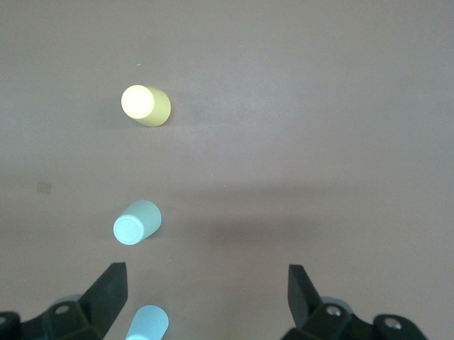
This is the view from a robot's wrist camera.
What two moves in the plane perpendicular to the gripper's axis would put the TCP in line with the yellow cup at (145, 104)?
That's 0.126 m to the left and 0.137 m up.

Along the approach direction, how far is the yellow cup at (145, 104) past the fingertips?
The yellow cup at (145, 104): 0.316 m.

